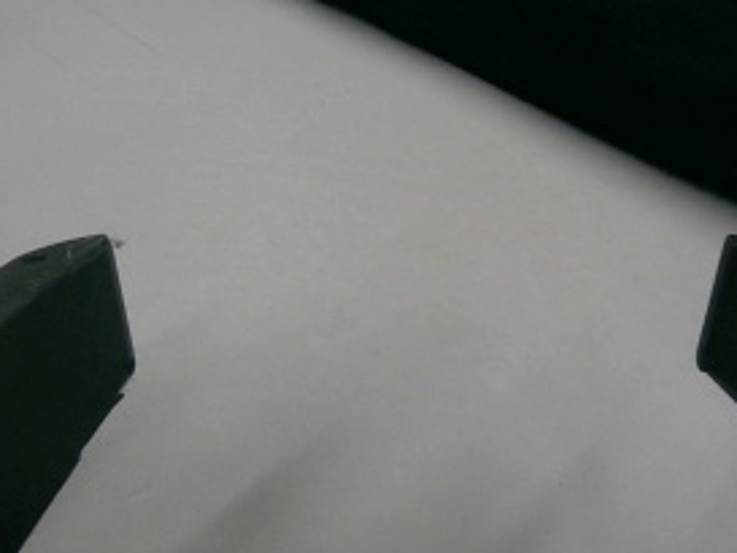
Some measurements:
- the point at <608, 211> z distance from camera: 192 mm
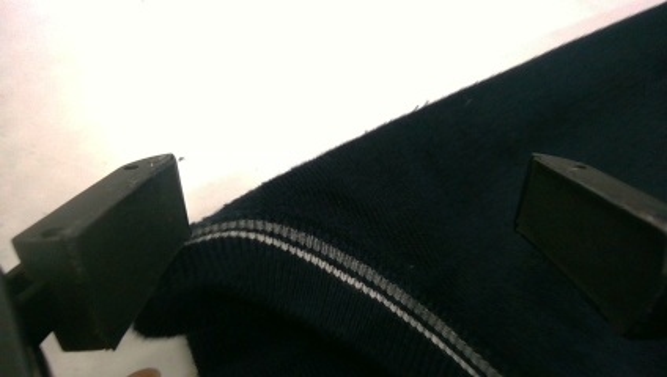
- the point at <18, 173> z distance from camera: 122 mm
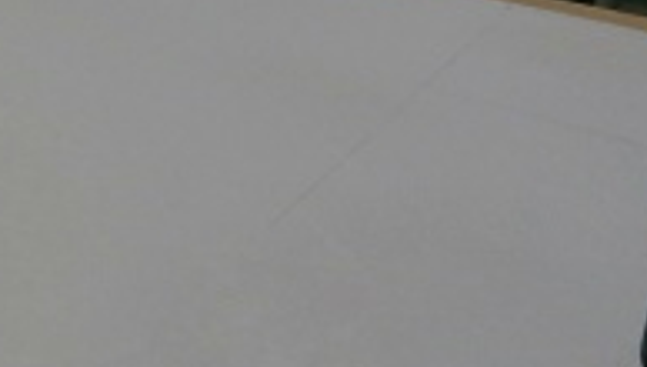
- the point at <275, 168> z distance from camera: 258 mm
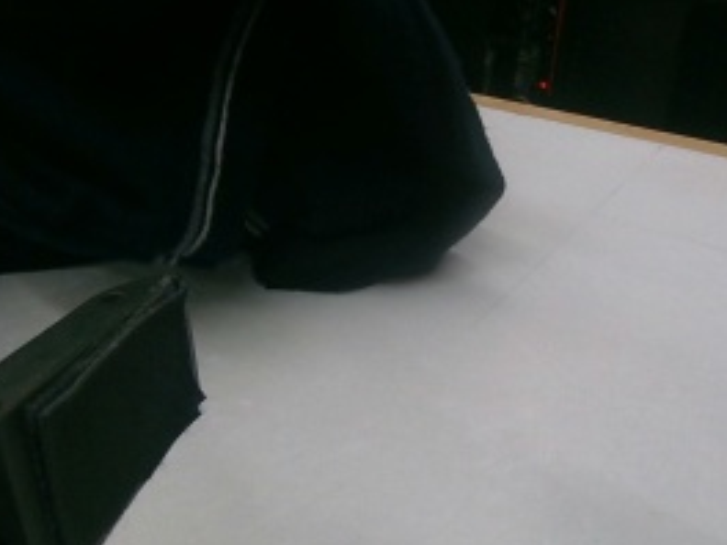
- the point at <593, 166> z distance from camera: 385 mm
